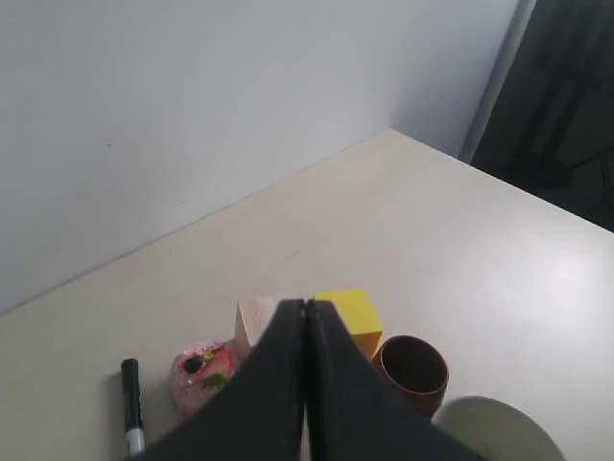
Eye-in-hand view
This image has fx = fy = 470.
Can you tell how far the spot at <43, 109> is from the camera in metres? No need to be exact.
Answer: ~0.44 m
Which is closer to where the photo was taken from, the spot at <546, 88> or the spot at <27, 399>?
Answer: the spot at <27, 399>
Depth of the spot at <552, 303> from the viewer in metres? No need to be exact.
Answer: ~0.64 m
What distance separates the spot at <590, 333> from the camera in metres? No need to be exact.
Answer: ~0.61 m
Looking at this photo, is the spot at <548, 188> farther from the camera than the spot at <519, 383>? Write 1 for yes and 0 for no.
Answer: 1
